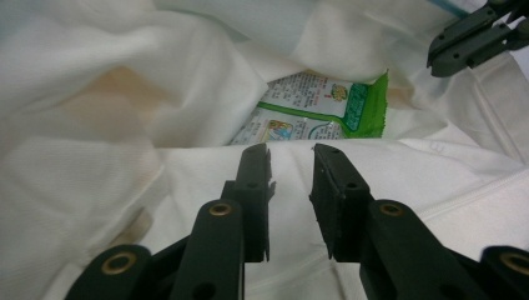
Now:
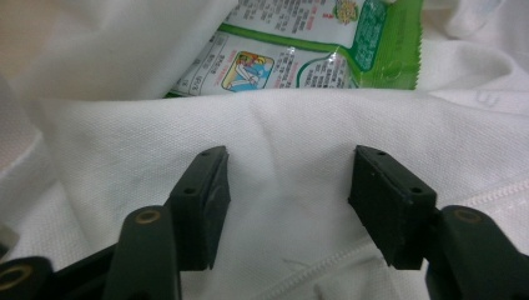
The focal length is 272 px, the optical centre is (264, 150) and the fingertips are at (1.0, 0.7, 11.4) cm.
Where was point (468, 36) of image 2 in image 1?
[424, 107]
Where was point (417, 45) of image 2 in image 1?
[384, 113]
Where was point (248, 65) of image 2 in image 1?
[276, 129]
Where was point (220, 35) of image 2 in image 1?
[257, 109]
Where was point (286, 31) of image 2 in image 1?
[300, 106]
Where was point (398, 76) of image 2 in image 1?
[372, 133]
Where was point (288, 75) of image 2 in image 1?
[302, 135]
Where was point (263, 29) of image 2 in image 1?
[285, 105]
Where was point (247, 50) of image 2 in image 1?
[275, 119]
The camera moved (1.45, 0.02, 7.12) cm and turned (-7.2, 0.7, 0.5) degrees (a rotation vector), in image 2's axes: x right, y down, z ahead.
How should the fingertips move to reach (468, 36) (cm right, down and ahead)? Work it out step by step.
Match in image 1: (424, 107)
Lens distortion: small
With the camera's turn undone = (424, 107) rotated by (7.2, -0.7, -0.5) degrees = (424, 70)
Disparity in x = 424 - 468 = -44 px
Pixels from centre = 424 - 264 = 160 px
Depth = (focal length * move right - pixels from centre * move ahead) / disparity = (272 * 1.45 - 160 * 7.12) / (-44) = (394.4 - 1139.2) / (-44) = -744.8 / (-44) = 16.9 cm
Right of the camera: about 12.8 cm
Down from the camera: about -7.2 cm
Offset = (right, down, depth) - fingertips = (12.8, -7.2, 16.9) - (1.0, 0.7, 11.4) = (11.8, -7.9, 5.5) cm
If I closed now, would that point be between the fingertips? no
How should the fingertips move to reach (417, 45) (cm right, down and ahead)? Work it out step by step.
Match in image 1: (384, 113)
Lens distortion: small
With the camera's turn undone = (384, 113) rotated by (7.2, -0.7, -0.5) degrees = (383, 77)
Disparity in x = 383 - 417 = -34 px
Pixels from centre = 383 - 264 = 119 px
Depth = (focal length * move right - pixels from centre * move ahead) / disparity = (272 * 1.45 - 119 * 7.12) / (-34) = (394.4 - 847.28) / (-34) = -452.88 / (-34) = 13.3 cm
Right of the camera = (x - centre x) * depth / focal length = (417 - 264) * 13.3 / 272 = 7.5 cm
Down from the camera = (y - centre y) * depth / focal length = (45 - 150) * 13.3 / 272 = -5.1 cm
Offset = (right, down, depth) - fingertips = (7.5, -5.1, 13.3) - (1.0, 0.7, 11.4) = (6.5, -5.8, 1.9) cm
If I closed now, would that point be between the fingertips? no
